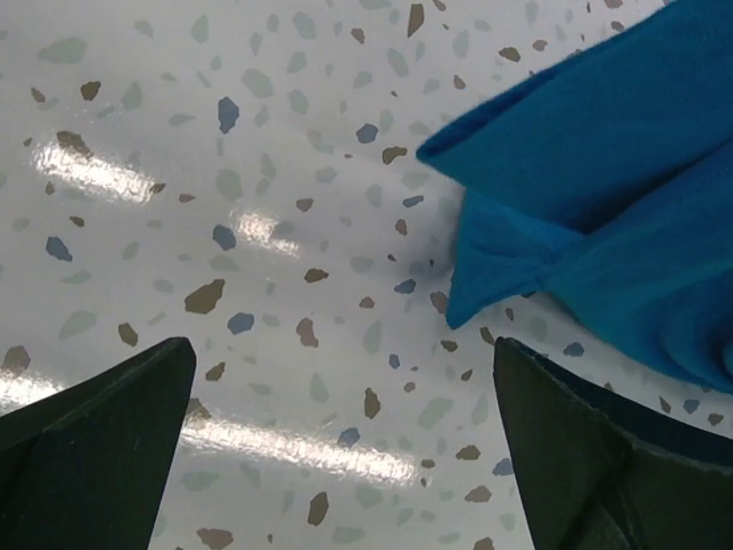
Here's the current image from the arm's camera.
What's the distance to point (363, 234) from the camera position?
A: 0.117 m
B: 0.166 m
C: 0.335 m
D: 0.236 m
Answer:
C: 0.335 m
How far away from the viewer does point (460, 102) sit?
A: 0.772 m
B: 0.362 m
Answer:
B: 0.362 m
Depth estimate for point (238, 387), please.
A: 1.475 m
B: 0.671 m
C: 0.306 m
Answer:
C: 0.306 m
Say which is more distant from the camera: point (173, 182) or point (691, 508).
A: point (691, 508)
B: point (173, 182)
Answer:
B: point (173, 182)
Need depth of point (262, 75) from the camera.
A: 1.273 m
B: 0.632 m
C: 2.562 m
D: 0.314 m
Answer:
D: 0.314 m
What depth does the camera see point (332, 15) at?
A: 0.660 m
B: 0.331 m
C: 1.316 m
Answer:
B: 0.331 m
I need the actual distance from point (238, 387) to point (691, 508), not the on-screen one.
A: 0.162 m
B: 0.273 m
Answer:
B: 0.273 m
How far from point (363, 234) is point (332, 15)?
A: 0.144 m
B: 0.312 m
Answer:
A: 0.144 m
